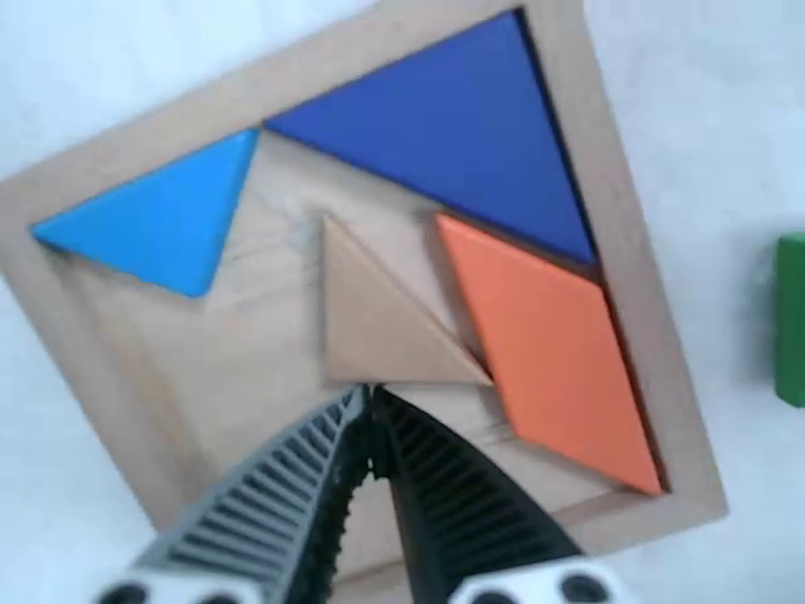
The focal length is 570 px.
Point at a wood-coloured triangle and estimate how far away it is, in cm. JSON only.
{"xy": [377, 320], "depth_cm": 11.3}
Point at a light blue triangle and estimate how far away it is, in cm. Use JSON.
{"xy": [157, 220], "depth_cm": 10.6}
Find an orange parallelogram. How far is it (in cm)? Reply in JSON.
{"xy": [547, 341], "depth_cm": 10.9}
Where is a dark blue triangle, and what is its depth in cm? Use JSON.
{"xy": [453, 126], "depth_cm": 10.1}
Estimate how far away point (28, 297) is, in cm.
11.1
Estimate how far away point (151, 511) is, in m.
0.12
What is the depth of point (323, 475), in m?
0.10
